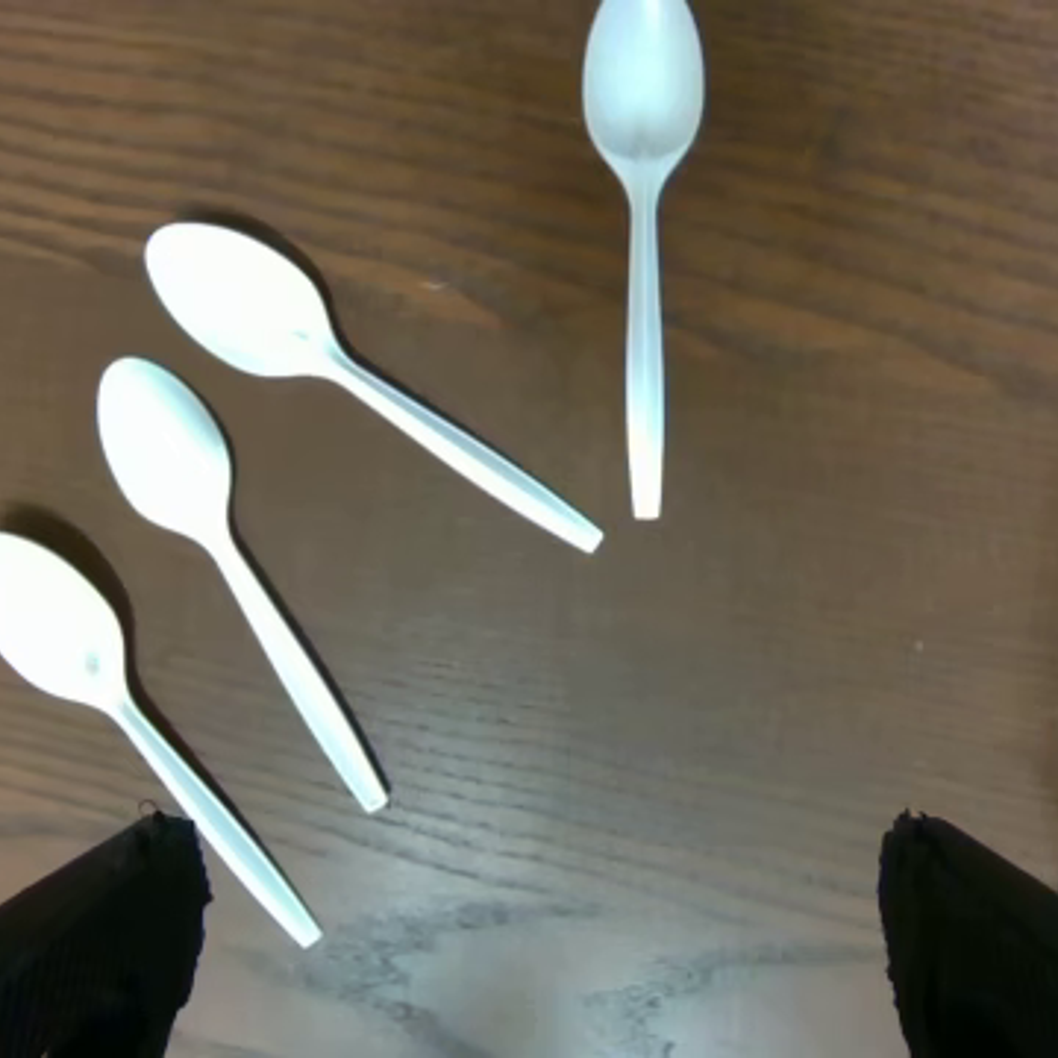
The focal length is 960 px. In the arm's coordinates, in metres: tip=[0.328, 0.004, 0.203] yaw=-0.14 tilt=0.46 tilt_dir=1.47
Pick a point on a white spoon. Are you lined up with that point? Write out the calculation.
White spoon: at (645, 69)
Spot straight below the gripper: (540, 637)
Error right in the picture ≈ 0.031 m
Error up in the picture ≈ 0.176 m
Picture right, in the arm's axes = (cos(yaw), sin(yaw)) = (cos(-0.14), sin(-0.14)) = (0.990, -0.140)
Picture up, in the arm's axes = (-sin(yaw), cos(yaw)) = (0.140, 0.990)
Move = error right · picture right + error up · picture up = 0.031 · (0.990, -0.140) + 0.176 · (0.140, 0.990) = (0.055, 0.170) m
Goal = tip + move = (0.328, 0.004) + (0.055, 0.170) = (0.383, 0.174) m
Length of the move = √(0.055² + 0.170²) = 0.179 m
Lined up (within 0.02 m)? 0.179 ≥ 0.02, so no
